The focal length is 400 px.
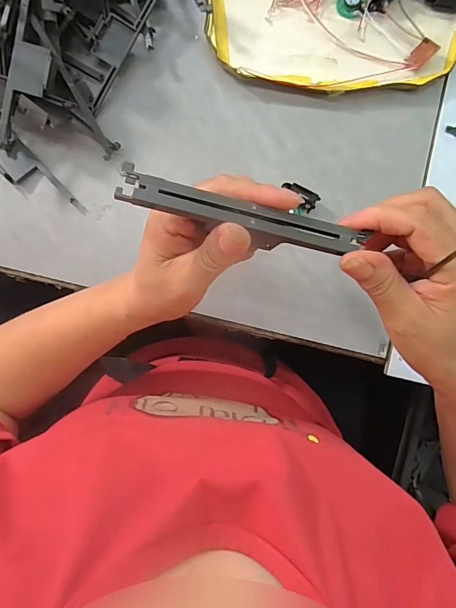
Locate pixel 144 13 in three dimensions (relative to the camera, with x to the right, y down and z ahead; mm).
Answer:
(-77, -269, 342)

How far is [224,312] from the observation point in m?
0.383

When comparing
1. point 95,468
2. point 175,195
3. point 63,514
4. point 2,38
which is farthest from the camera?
point 2,38

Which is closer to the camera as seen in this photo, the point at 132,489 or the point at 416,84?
the point at 132,489

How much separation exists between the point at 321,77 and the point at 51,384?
0.367m

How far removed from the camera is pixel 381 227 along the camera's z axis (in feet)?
0.694

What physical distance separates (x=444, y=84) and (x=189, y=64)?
0.249 meters

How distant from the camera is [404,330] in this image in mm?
229

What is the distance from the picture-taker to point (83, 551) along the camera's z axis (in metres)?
0.204

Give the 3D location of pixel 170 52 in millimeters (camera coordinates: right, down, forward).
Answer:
(-56, -249, 370)

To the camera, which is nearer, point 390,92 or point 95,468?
point 95,468

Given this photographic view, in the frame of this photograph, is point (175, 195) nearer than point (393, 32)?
Yes

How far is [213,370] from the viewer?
408 mm

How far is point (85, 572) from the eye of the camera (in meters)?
0.198

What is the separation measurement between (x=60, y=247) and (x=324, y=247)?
0.267 meters

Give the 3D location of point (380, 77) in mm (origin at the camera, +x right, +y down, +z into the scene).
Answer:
(146, -219, 366)

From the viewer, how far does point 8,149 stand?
1.191ft

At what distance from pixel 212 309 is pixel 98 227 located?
0.443ft

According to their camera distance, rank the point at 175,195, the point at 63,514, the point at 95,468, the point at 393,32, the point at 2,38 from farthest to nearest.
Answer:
the point at 393,32, the point at 2,38, the point at 95,468, the point at 63,514, the point at 175,195

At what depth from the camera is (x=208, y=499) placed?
227mm

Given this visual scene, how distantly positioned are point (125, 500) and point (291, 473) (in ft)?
0.302

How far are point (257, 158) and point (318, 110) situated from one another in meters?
0.076

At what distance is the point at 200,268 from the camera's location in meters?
0.220
